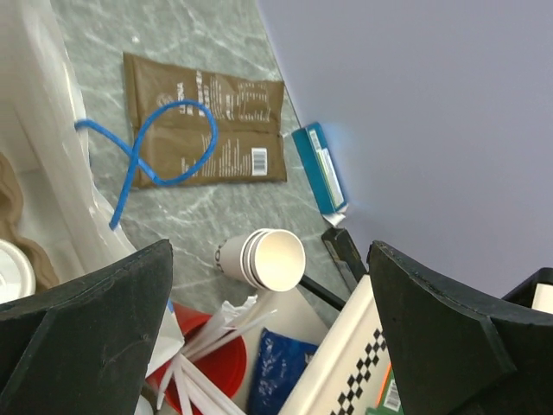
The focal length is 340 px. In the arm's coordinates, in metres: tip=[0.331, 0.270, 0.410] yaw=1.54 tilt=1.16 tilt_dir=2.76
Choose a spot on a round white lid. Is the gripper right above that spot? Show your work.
Round white lid: at (18, 283)
Spot straight below the gripper: (96, 255)
Gap right in the image: about -0.083 m
Gap up in the image: about -0.026 m
Image right, in the arm's axes = (cos(yaw), sin(yaw)) = (cos(1.54), sin(1.54)) = (0.031, 1.000)
Image up, in the arm's axes = (-sin(yaw), cos(yaw)) = (-1.000, 0.031)
Move = gap right * image right + gap up * image up = -0.083 * (0.031, 1.000) + (-0.026) * (-1.000, 0.031) = (0.023, -0.084) m
New position = tip + move = (0.331, 0.270) + (0.023, -0.084) = (0.354, 0.186) m
Distance to move = sqrt(0.023^2 + (-0.084)^2) = 0.087 m
Lined up (within 0.02 m)? 0.087 >= 0.02, so no
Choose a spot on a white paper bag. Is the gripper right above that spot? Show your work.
White paper bag: at (41, 98)
Spot straight below the gripper: (96, 255)
Gap right in the image: about -0.085 m
Gap up in the image: about 0.120 m
Image right, in the arm's axes = (cos(yaw), sin(yaw)) = (cos(1.54), sin(1.54)) = (0.031, 1.000)
Image up, in the arm's axes = (-sin(yaw), cos(yaw)) = (-1.000, 0.031)
Move = gap right * image right + gap up * image up = -0.085 * (0.031, 1.000) + 0.120 * (-1.000, 0.031) = (-0.123, -0.081) m
New position = tip + move = (0.331, 0.270) + (-0.123, -0.081) = (0.208, 0.189) m
Distance to move = sqrt((-0.123)^2 + (-0.081)^2) = 0.147 m
Lined up (within 0.02 m)? 0.147 >= 0.02, so no
